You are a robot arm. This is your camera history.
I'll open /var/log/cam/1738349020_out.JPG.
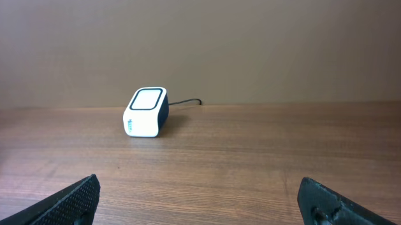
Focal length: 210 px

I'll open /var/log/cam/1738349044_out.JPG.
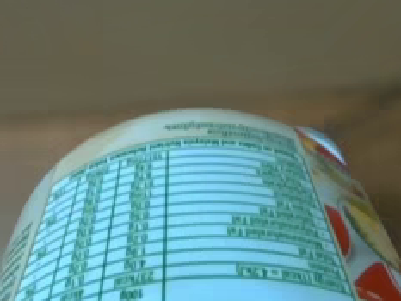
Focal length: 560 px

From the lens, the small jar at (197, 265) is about 6.6 centimetres away.
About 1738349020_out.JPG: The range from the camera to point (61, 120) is 63.5 centimetres.
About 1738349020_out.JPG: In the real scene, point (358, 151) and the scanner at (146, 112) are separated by 44.1 centimetres, point to point.
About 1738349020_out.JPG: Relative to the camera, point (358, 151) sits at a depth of 39.0 centimetres.
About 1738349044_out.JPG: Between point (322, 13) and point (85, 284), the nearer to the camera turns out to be point (85, 284).
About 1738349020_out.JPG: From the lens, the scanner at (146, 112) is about 48.6 centimetres away.
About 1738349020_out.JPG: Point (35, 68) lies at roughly 67.5 centimetres from the camera.
